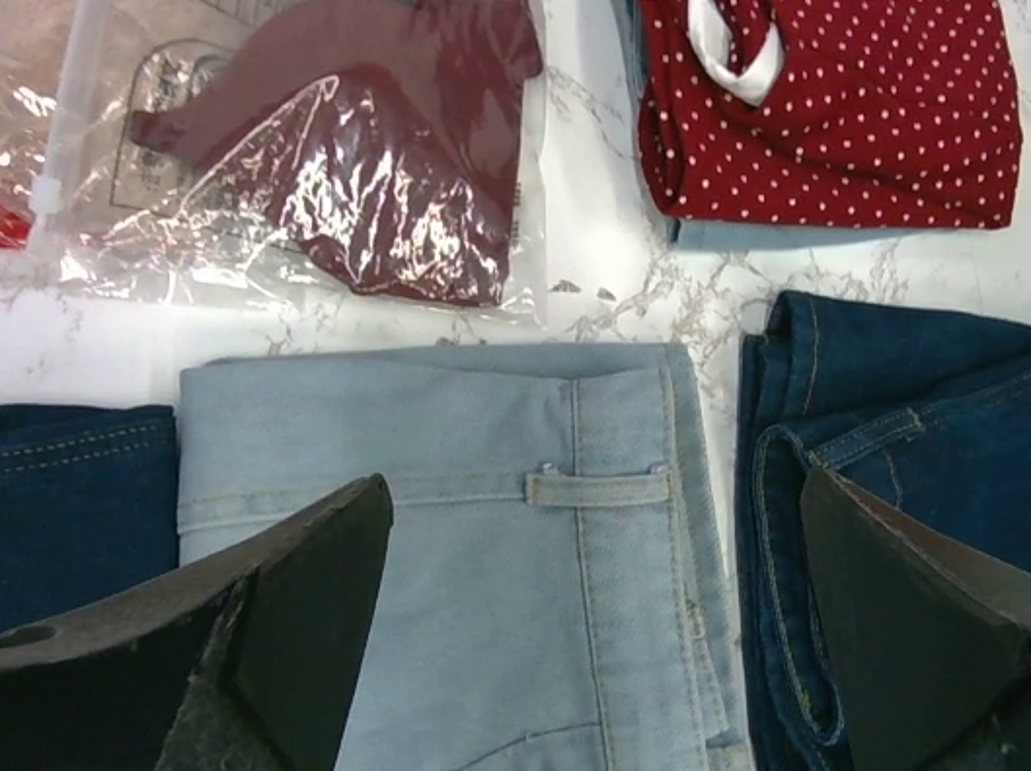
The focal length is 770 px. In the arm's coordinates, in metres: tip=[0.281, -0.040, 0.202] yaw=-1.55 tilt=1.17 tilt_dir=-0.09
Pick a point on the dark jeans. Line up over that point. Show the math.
Dark jeans: pixel (983, 423)
Where the gripper would land: (496, 548)
Offset right in the image ≈ 0.221 m
Offset up in the image ≈ 0.059 m
Image right, in the arm's axes = (cos(yaw), sin(yaw)) = (cos(-1.55), sin(-1.55)) = (0.021, -1.000)
Image up, in the arm's axes = (-sin(yaw), cos(yaw)) = (1.000, 0.021)
Move = offset right × image right + offset up × image up = 0.221 × (0.021, -1.000) + 0.059 × (1.000, 0.021) = (0.064, -0.220) m
Goal = tip + move = (0.281, -0.040) + (0.064, -0.220) = (0.345, -0.260) m
Distance to move = √(0.064² + (-0.220)²) = 0.229 m
Lined up already (within 0.02 m)? 0.229 ≥ 0.02, so no
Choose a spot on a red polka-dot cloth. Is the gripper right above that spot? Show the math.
Red polka-dot cloth: pixel (887, 125)
Where the gripper would land: (496, 548)
Offset right in the image ≈ 0.177 m
Offset up in the image ≈ 0.200 m
Image right, in the arm's axes = (cos(yaw), sin(yaw)) = (cos(-1.55), sin(-1.55)) = (0.021, -1.000)
Image up, in the arm's axes = (-sin(yaw), cos(yaw)) = (1.000, 0.021)
Move = offset right × image right + offset up × image up = 0.177 × (0.021, -1.000) + 0.200 × (1.000, 0.021) = (0.204, -0.173) m
Goal = tip + move = (0.281, -0.040) + (0.204, -0.173) = (0.485, -0.213) m
Distance to move = √(0.204² + (-0.173)²) = 0.267 m
Lined up (within 0.02 m)? 0.267 ≥ 0.02, so no
